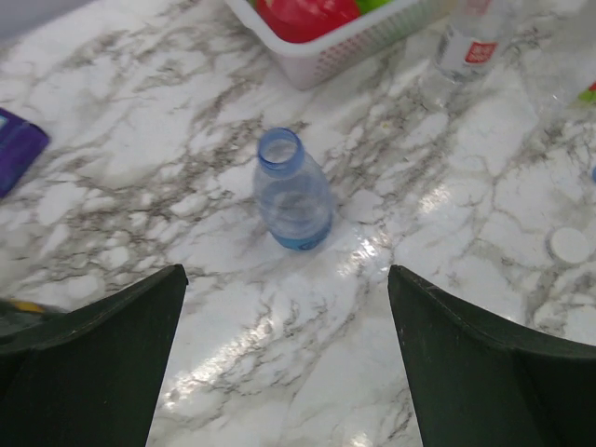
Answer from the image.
Suppose the blue-labelled bottle near [292, 195] is pushed on its left side, camera view. Does it slide toward the white bottle cap near [568, 244]?
1: yes 2: no
Answer: 1
Were the white bottle cap near [568, 244] swapped with the blue-labelled bottle near [292, 195], would the white bottle cap near [568, 244] move toward the right side of the frame?
1: yes 2: no
Answer: 2
